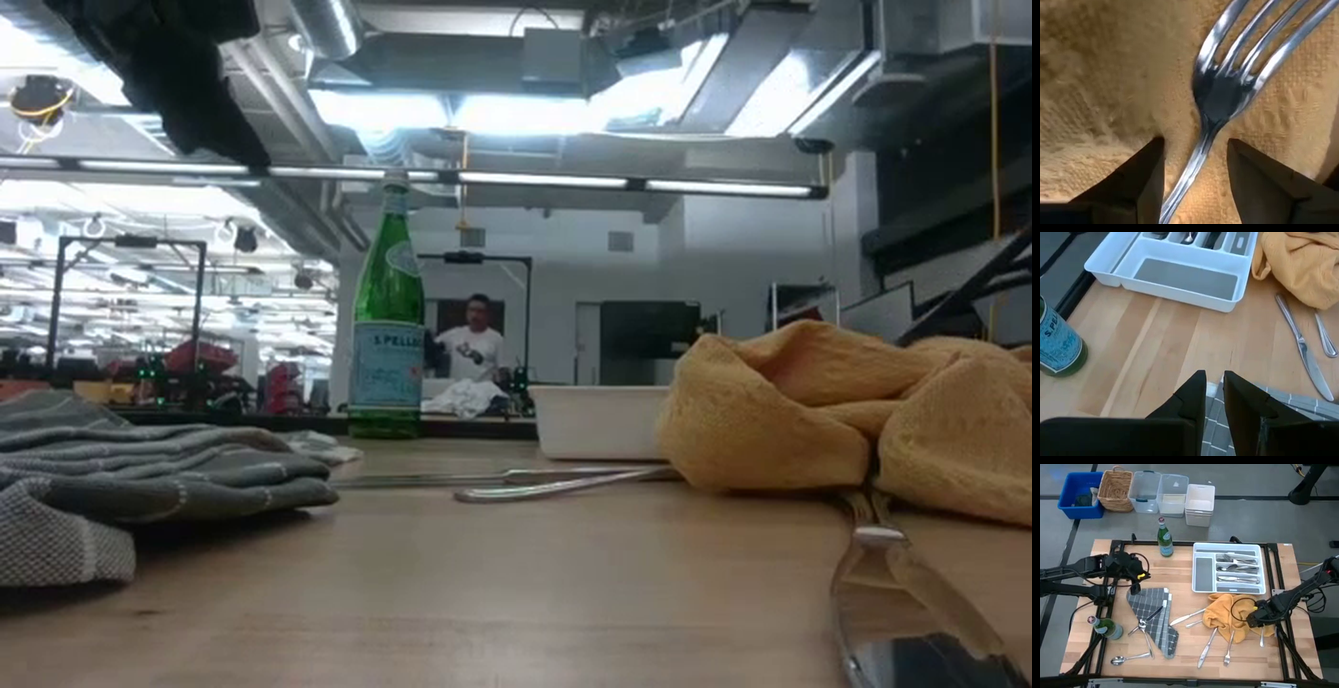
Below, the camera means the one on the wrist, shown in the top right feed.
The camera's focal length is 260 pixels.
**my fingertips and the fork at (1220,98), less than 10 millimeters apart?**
Nope

